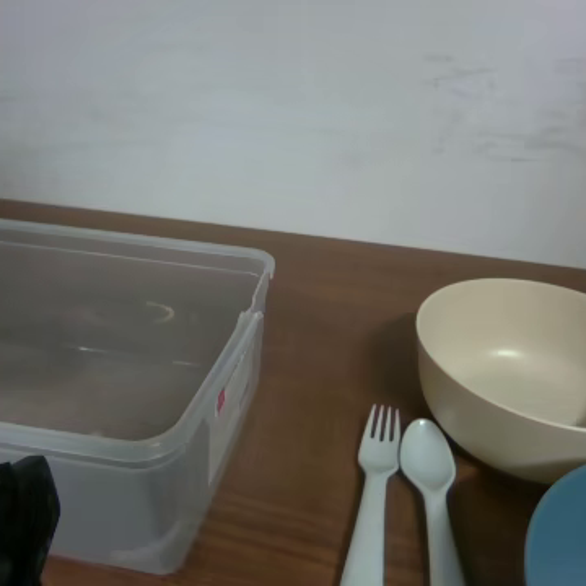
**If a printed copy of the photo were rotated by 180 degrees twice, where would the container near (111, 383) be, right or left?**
left

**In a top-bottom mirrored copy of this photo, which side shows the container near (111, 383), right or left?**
left

